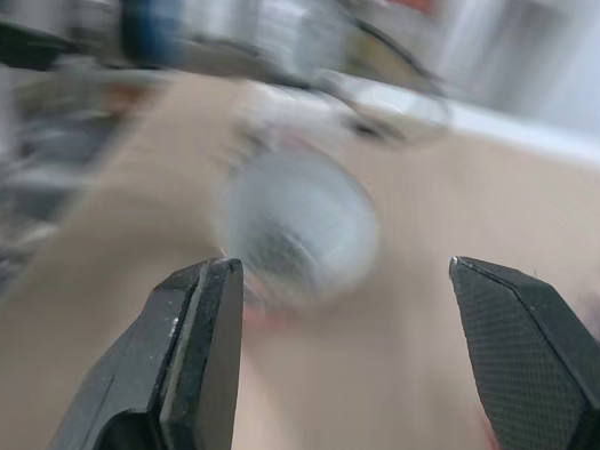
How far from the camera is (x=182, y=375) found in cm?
6.2

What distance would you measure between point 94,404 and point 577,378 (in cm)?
6.5

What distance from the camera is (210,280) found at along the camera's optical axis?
0.080 metres

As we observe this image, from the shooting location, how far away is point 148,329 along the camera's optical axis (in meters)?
0.068

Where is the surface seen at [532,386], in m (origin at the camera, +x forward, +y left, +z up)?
(0.069, -0.036, -0.025)

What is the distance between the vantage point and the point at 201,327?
7.0 cm

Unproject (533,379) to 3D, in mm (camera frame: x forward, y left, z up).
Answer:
(69, -36, -24)

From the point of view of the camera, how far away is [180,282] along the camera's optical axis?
0.078 m

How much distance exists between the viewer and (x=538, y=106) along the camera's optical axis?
87.5 cm

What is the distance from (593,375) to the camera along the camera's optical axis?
6.0cm

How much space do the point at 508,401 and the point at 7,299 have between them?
296mm

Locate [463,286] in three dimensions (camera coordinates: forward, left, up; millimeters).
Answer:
(99, -36, -14)

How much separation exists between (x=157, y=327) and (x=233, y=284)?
0.083 feet

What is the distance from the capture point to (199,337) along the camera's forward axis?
6.8cm

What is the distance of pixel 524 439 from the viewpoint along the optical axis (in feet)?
0.234
